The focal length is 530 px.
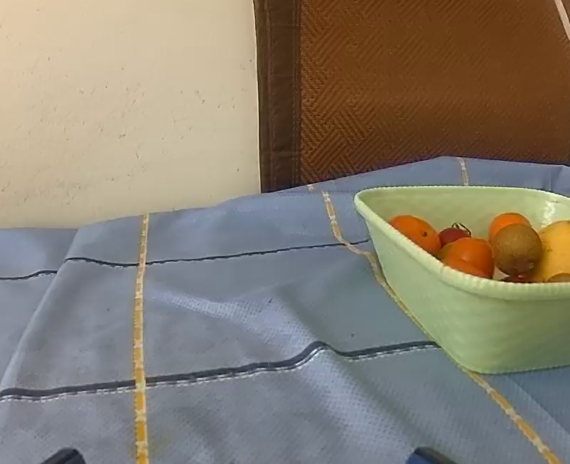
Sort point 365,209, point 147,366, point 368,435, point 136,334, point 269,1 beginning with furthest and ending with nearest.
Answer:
point 269,1
point 365,209
point 136,334
point 147,366
point 368,435

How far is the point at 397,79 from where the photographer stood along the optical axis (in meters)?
0.48

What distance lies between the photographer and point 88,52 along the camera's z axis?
0.42 meters

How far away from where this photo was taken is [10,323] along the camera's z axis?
0.28 meters

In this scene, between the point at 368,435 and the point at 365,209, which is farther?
the point at 365,209

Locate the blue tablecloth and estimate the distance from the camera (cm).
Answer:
(240, 355), 24.9 cm

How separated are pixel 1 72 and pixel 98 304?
25.8 cm

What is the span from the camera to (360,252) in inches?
15.14

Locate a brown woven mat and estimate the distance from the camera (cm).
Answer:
[418,49], 47.2 cm

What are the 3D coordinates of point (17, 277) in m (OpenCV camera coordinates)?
(-0.198, 0.028, 0.357)

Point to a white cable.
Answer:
(566, 20)

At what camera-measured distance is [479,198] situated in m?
0.37

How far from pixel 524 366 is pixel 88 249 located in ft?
1.03

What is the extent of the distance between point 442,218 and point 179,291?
186mm

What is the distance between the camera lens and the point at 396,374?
23.1cm

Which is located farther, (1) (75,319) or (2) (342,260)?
(2) (342,260)

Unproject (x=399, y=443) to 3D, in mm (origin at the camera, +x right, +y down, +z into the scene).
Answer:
(45, 78, 185)

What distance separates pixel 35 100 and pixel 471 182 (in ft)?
1.37

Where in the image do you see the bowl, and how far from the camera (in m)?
(560, 327), 0.214 m

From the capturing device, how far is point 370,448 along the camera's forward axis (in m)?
0.18

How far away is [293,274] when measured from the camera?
0.35 m
